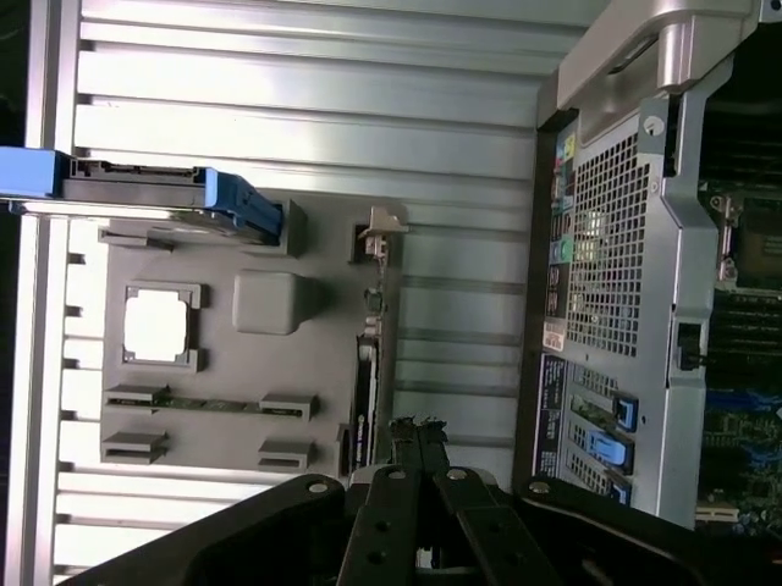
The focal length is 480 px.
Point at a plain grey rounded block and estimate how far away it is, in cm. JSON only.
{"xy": [273, 302], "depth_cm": 21.8}
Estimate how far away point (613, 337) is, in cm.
24.8
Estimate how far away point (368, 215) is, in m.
0.360
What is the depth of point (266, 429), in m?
0.359
